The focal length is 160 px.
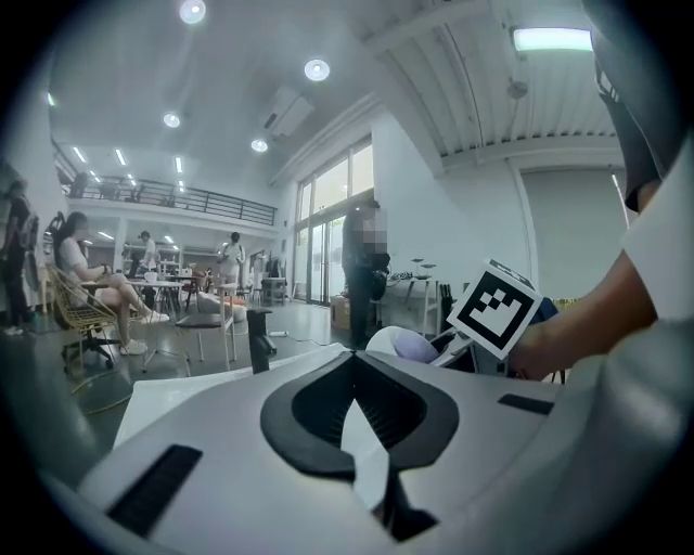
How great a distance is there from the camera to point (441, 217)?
2196 mm

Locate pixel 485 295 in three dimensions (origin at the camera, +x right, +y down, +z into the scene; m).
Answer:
(0.115, 0.017, 0.117)

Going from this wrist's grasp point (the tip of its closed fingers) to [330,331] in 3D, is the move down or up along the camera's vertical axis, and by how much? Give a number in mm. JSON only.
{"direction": "down", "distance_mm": 751}

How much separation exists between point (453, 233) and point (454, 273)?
1.896 feet

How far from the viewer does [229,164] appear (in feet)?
14.464

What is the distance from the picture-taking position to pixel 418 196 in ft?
7.971

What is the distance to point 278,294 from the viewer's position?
443.0 cm

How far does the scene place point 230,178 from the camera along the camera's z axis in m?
4.548

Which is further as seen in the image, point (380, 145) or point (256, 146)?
point (256, 146)

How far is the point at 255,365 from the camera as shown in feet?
1.076

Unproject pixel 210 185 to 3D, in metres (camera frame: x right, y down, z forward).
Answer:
(-4.651, -3.005, 4.107)

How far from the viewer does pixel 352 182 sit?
383.9 centimetres

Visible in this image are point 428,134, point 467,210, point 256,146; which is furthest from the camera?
point 256,146

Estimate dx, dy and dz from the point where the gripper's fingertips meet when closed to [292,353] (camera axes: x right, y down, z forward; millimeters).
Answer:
(-573, 717, 1360)

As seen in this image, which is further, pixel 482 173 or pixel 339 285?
pixel 339 285

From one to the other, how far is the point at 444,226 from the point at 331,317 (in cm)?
224.5

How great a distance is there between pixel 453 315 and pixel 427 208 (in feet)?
8.848

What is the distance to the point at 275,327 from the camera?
2.244 m

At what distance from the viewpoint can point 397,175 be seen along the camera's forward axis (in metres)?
2.662

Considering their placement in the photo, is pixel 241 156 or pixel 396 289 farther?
pixel 241 156

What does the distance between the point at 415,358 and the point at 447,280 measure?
7.729 ft

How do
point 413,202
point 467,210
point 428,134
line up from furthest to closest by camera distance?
point 413,202 > point 467,210 > point 428,134

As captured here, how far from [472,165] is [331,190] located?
3573 mm

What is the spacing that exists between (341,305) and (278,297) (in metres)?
2.751

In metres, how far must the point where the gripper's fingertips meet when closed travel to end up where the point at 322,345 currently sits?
1.827

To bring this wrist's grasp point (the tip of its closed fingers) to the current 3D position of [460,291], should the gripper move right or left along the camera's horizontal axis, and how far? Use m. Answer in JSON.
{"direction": "right", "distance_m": 1.515}

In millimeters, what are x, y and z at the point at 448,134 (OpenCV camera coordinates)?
(1305, -1872, 1583)
